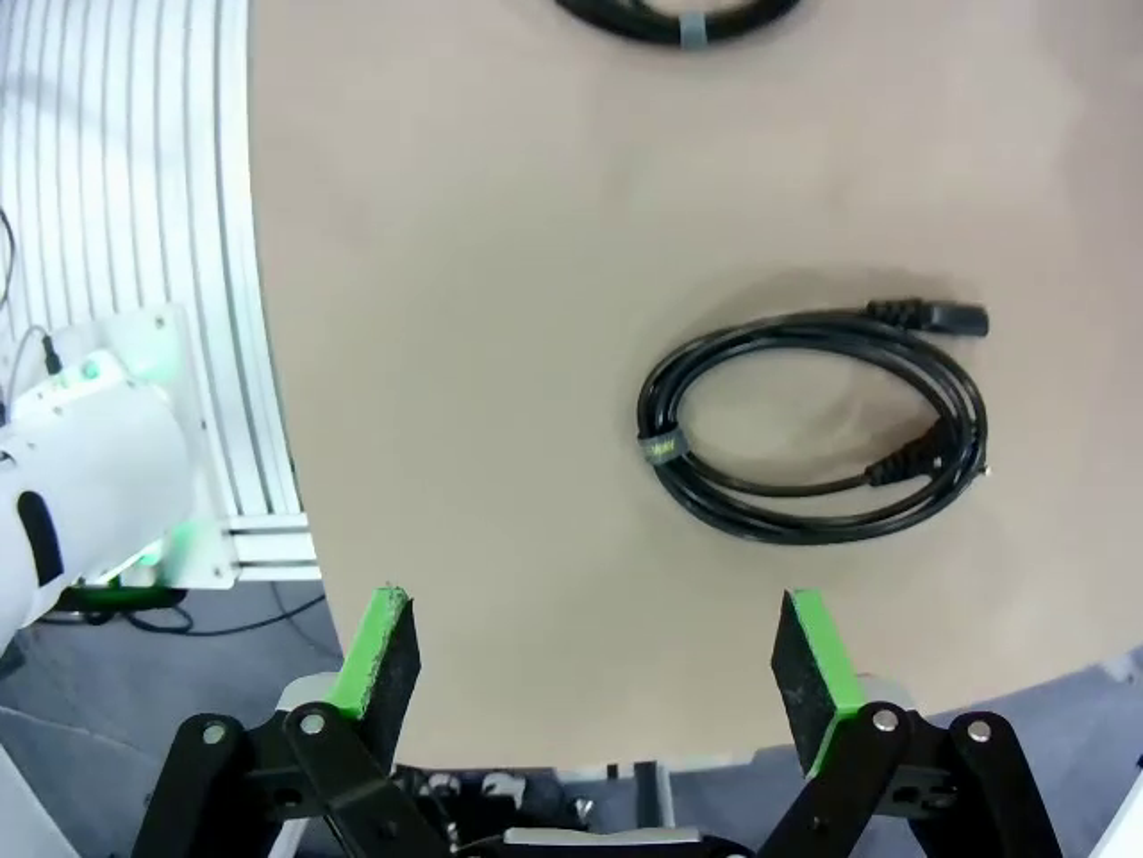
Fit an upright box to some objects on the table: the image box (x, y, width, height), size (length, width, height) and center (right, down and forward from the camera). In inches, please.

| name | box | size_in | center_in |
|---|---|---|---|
| coiled black power cable | [636, 299, 353, 246] | [6.8, 4.1, 1.7] | [4.6, -0.1, 11.0] |

